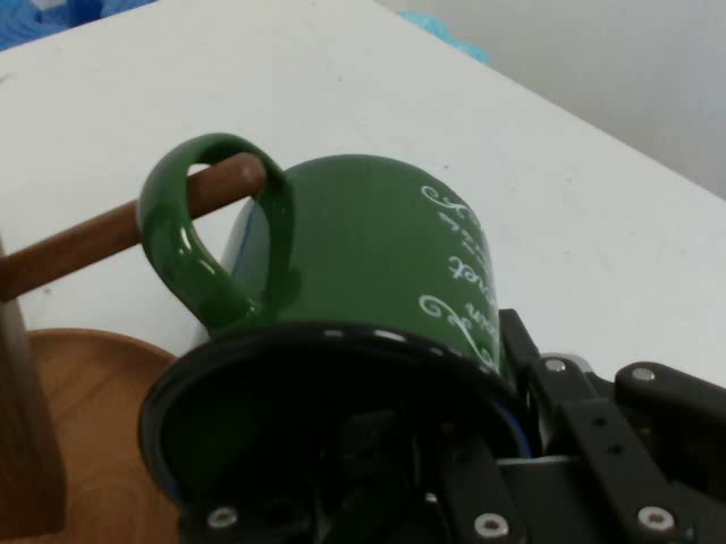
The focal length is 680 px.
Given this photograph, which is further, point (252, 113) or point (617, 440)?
point (252, 113)

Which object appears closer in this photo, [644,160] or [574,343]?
[574,343]

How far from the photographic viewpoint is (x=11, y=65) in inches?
17.57

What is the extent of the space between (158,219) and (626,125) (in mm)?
706

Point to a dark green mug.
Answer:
(364, 244)

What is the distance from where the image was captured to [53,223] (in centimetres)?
35.2

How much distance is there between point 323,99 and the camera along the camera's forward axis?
472 millimetres

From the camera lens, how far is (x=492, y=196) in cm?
42.2

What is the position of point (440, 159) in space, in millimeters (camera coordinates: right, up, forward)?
(50, 72, 442)

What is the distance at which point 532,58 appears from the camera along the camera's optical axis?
2.441ft

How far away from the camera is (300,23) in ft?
1.781

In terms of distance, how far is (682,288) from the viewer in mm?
386

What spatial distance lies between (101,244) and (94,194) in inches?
9.81

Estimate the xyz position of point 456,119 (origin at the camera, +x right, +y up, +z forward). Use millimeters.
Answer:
(64, 106, 478)

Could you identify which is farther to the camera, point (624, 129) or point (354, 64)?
point (624, 129)

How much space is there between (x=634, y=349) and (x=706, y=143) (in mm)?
456

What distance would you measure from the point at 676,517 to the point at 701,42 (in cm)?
67.9

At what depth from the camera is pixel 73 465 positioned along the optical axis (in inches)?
9.41
